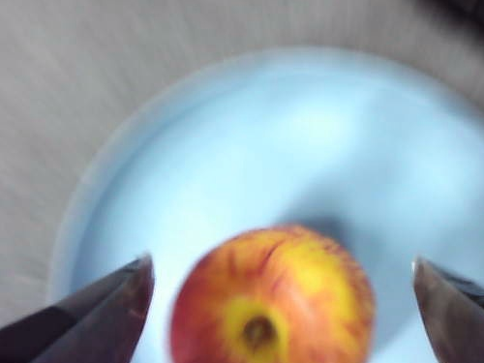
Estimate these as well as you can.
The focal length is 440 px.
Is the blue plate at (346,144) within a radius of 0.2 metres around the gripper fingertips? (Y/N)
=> Y
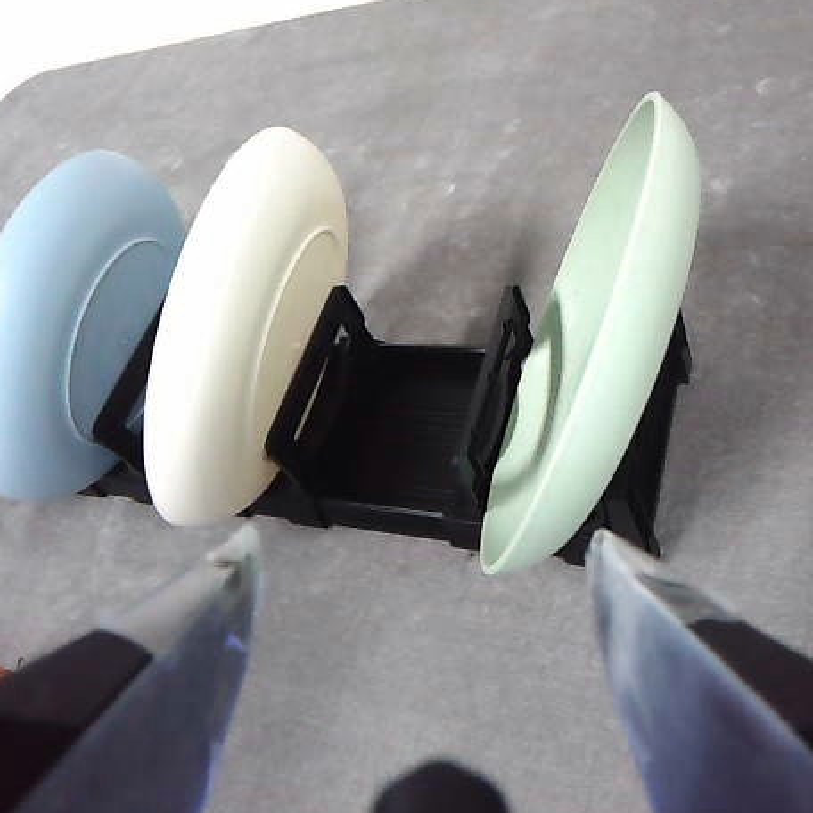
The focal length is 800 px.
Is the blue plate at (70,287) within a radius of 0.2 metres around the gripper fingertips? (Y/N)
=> N
